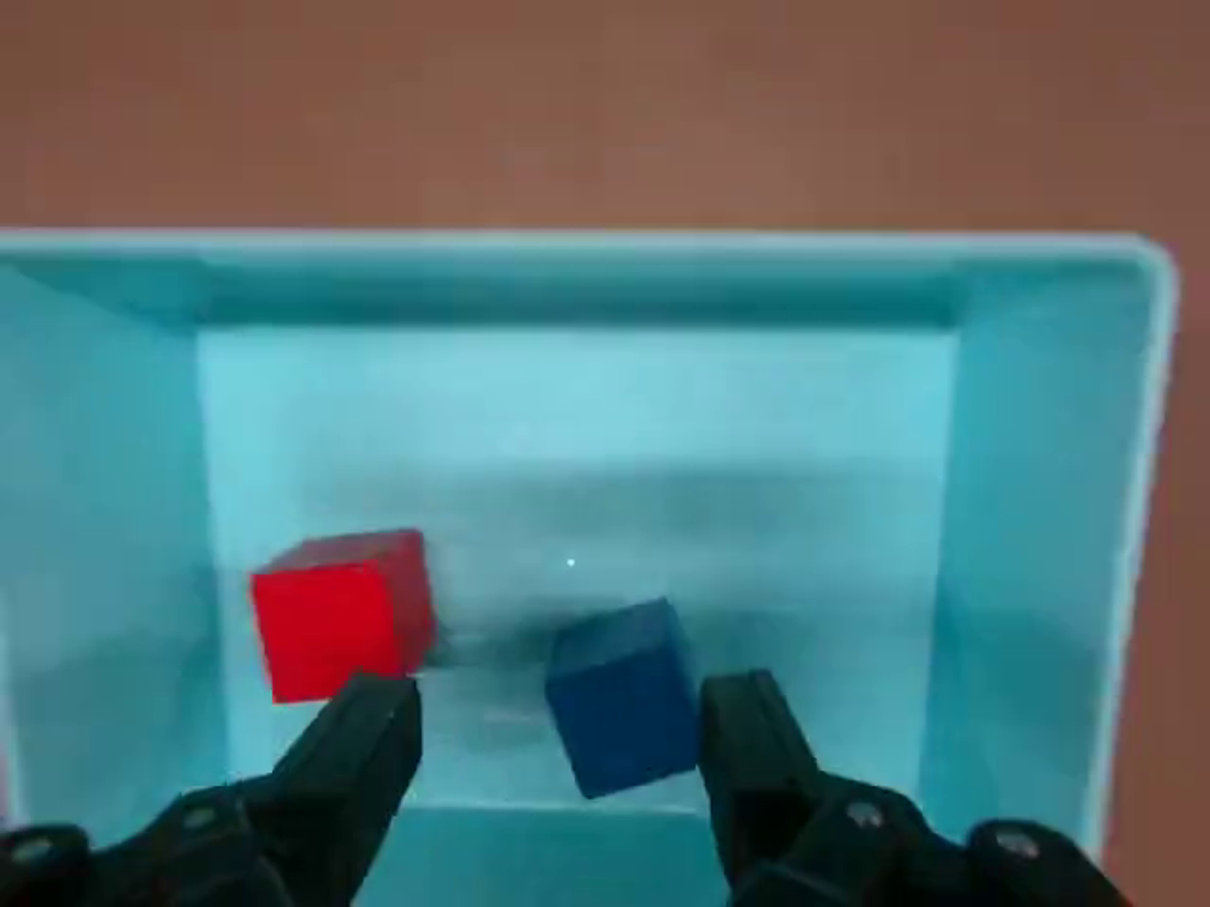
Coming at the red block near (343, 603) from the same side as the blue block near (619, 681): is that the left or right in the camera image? Right
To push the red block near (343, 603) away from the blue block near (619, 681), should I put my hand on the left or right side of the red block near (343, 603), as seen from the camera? Right
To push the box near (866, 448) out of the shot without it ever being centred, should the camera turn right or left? Left
